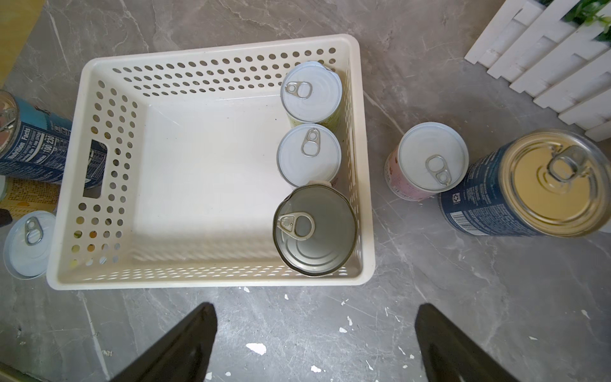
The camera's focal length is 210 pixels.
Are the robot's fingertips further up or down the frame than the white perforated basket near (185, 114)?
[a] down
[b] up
[a] down
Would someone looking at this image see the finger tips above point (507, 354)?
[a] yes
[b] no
[a] yes
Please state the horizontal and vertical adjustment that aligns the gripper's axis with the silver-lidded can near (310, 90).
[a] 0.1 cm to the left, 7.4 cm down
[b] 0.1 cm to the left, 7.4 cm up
[b] 0.1 cm to the left, 7.4 cm up
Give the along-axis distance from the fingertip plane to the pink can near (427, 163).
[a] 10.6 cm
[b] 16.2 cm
[b] 16.2 cm
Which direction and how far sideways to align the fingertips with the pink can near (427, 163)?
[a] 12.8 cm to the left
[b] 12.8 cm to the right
[b] 12.8 cm to the right
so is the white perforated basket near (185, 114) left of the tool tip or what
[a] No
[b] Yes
[b] Yes
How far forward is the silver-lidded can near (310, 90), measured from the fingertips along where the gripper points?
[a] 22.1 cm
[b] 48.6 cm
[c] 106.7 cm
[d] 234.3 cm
[a] 22.1 cm
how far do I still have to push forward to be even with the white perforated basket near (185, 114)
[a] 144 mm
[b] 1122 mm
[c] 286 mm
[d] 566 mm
[c] 286 mm
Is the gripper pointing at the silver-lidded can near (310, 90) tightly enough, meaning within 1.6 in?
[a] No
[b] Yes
[a] No
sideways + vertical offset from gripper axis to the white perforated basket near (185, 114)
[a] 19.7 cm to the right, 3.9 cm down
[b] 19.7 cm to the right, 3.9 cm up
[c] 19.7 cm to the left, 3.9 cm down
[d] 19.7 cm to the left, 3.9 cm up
[d] 19.7 cm to the left, 3.9 cm up
